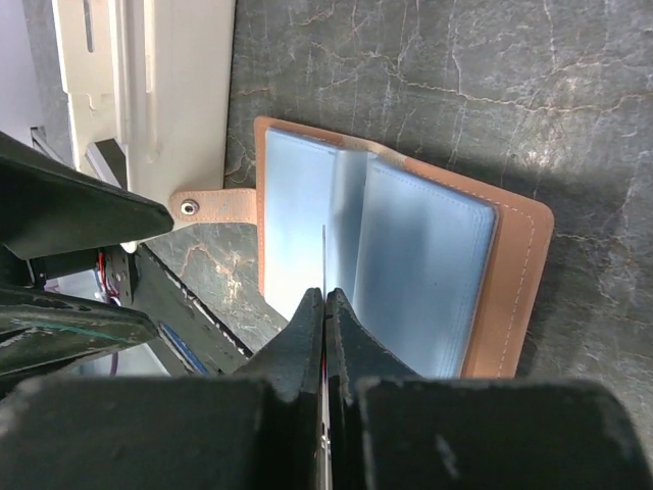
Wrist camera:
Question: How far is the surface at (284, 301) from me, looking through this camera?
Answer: 23.2 centimeters

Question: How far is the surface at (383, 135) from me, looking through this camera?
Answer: 17.5 centimeters

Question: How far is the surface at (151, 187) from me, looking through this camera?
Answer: 23.6 centimeters

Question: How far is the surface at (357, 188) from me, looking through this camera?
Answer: 17.3 centimeters

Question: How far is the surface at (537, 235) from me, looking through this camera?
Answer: 11.4 centimeters

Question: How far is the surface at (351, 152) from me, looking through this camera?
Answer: 17.3 centimeters

